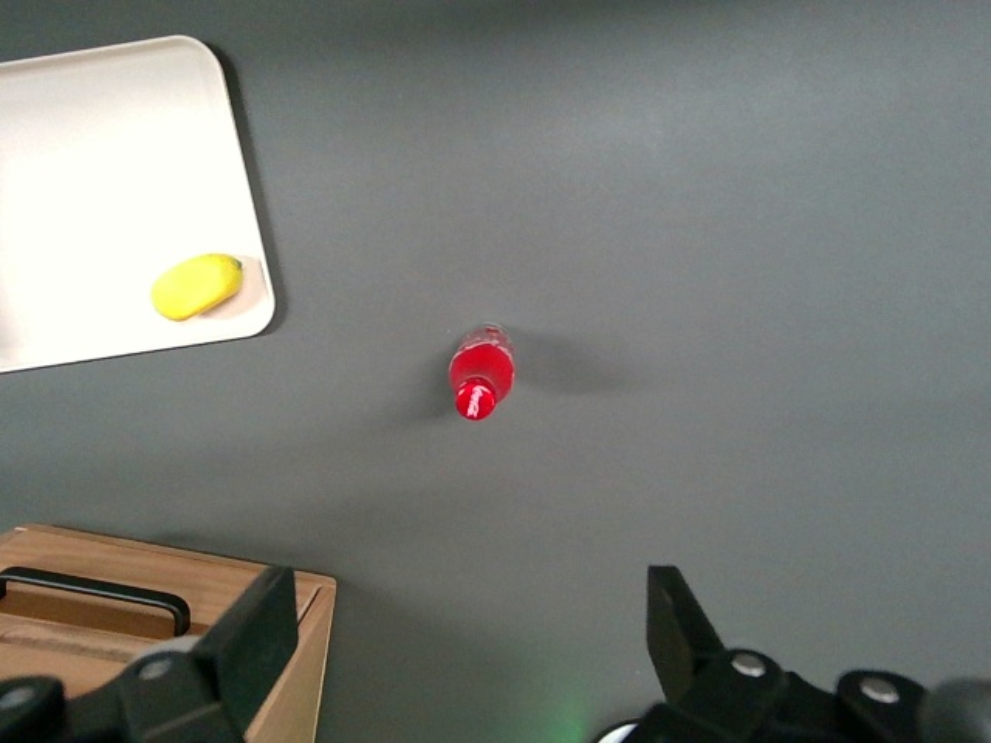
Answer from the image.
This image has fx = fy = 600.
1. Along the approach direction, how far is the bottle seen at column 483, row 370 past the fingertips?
I'd say 28.0 cm.
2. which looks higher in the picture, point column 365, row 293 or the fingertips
Point column 365, row 293 is higher in the picture.
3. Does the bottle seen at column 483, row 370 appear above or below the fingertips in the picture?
The bottle seen at column 483, row 370 appears above the fingertips in the picture.
